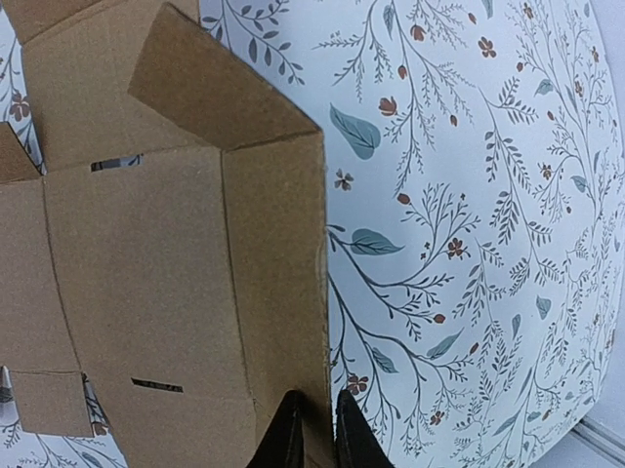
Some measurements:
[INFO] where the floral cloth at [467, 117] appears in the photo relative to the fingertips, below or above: Above.
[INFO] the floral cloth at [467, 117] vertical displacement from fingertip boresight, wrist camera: 2.9 inches up.
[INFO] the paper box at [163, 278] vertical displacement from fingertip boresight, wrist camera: 0.5 inches up.
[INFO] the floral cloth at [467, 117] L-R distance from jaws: 3.8 inches right.
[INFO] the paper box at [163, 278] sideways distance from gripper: 2.6 inches left.
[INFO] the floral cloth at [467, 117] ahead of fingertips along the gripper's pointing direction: 5.4 inches.
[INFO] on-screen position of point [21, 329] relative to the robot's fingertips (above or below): Above.
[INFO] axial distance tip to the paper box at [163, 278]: 2.0 inches.
